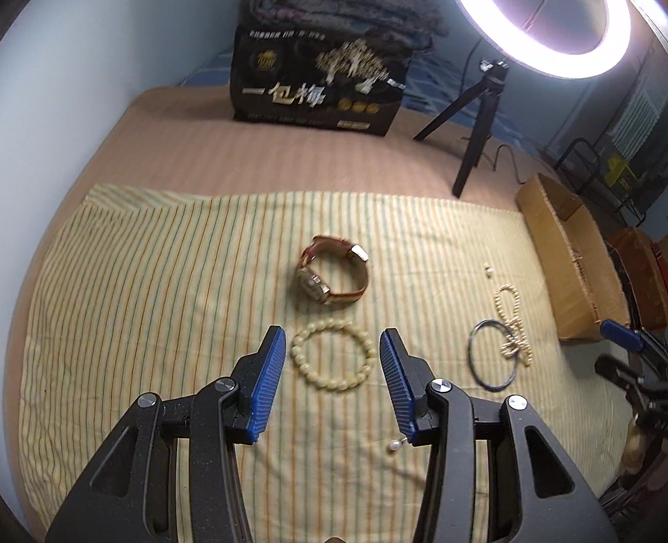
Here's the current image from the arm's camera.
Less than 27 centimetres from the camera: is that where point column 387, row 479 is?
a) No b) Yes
b
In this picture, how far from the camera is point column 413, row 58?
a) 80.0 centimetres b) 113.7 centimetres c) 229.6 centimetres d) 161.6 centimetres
a
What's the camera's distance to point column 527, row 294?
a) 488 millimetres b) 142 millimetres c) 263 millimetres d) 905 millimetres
c
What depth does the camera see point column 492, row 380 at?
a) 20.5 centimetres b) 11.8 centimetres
a
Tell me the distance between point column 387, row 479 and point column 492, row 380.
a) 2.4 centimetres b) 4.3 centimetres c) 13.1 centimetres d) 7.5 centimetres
c
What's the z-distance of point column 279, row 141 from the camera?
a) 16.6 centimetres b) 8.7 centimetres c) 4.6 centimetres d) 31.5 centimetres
d
